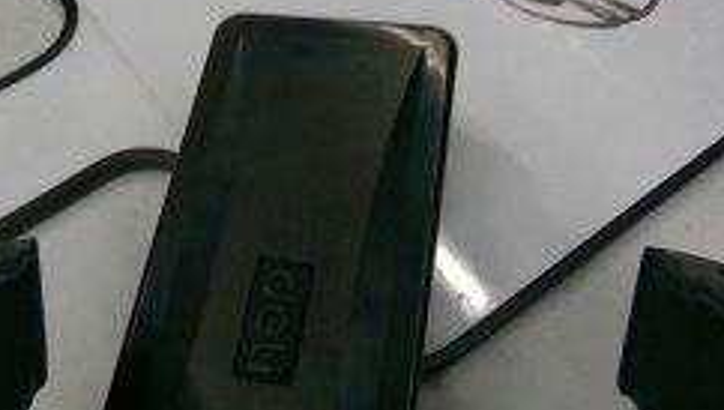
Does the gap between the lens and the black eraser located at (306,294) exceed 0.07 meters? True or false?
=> true
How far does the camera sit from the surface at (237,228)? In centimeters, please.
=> The camera is separated from the surface at (237,228) by 11.1 centimeters.
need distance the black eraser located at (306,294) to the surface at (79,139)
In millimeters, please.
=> The distance of the black eraser located at (306,294) from the surface at (79,139) is about 82 millimeters.
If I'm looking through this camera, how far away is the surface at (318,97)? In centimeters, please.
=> In this image, the depth of the surface at (318,97) is roughly 12.2 centimeters.
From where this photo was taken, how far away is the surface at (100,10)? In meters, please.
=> From where the picture was taken, the surface at (100,10) is about 0.173 meters away.
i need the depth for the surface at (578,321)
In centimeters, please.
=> From the viewpoint of this photo, the surface at (578,321) is 14.2 centimeters away.
